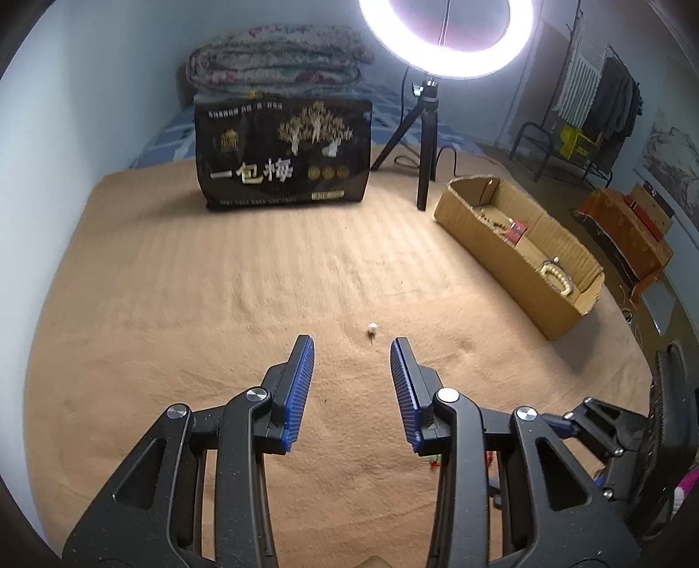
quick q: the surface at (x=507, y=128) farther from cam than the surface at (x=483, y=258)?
yes
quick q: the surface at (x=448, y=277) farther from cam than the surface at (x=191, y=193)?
no
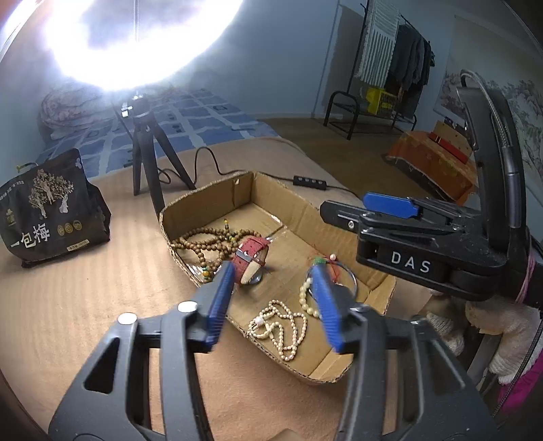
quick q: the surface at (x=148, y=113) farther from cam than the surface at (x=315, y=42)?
no
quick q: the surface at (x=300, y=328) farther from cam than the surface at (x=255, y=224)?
no
